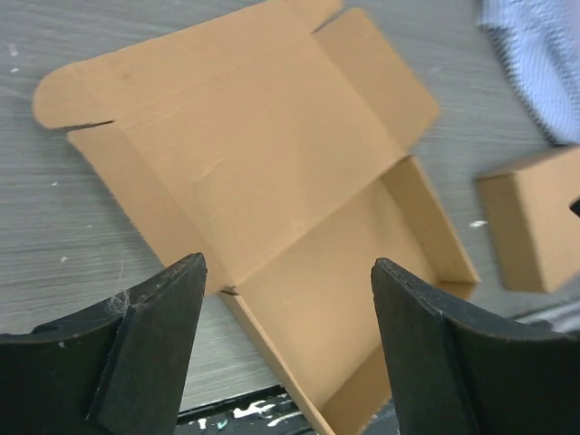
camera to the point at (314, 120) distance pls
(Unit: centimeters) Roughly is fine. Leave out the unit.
36
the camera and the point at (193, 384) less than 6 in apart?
no
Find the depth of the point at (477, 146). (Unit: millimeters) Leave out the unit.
565
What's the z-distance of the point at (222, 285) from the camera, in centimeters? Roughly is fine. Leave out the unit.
30
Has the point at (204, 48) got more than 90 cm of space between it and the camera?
no
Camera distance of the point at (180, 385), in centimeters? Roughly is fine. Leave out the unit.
12
